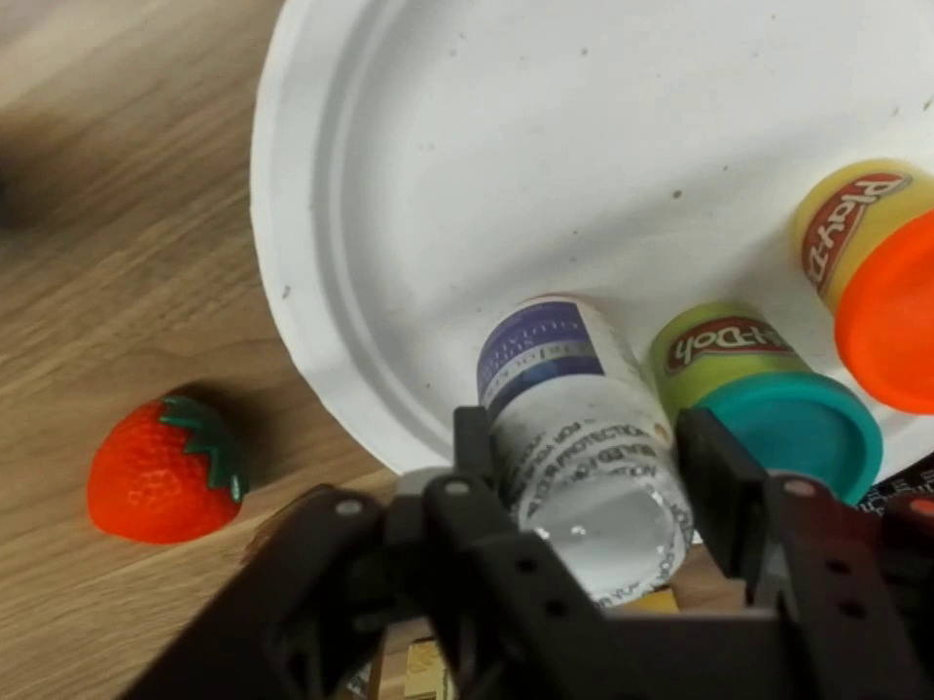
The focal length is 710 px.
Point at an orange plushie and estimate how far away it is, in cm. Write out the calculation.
Location: (156, 476)
Edges: (86, 504), (237, 444)
Size in the image = √((237 - 86)² + (504 - 444)²) = 162 px
Actual size ≈ 4.8 cm
Distance from the camera = focal length × actual size / size in the image = 710 × 4.8 / 162 = 21.0 cm
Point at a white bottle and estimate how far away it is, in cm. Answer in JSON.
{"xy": [577, 428], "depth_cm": 14.9}
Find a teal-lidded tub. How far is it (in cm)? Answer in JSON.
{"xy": [793, 428], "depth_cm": 17.2}
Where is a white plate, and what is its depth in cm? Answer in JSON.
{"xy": [589, 146], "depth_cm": 18.9}
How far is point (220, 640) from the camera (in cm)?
8.8
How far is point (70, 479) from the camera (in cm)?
25.9
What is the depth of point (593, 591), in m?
0.15
